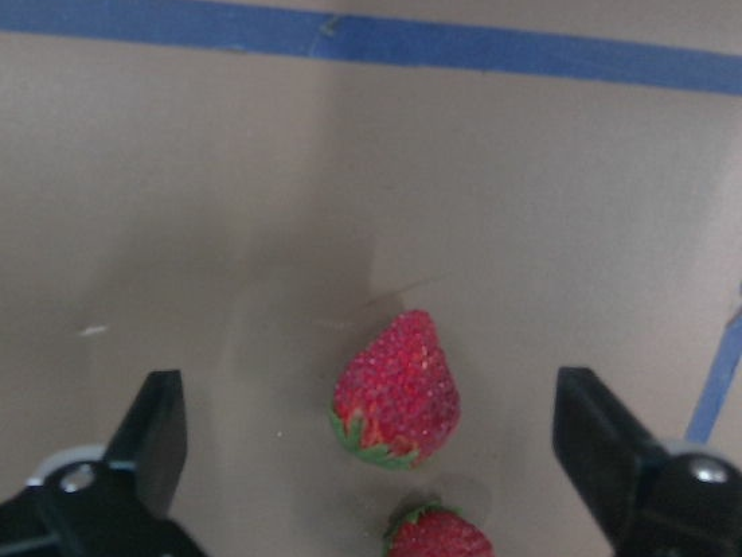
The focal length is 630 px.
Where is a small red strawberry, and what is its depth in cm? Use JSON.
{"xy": [397, 404], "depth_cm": 14.6}
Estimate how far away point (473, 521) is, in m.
0.199
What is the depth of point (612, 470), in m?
0.115
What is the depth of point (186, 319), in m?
0.155
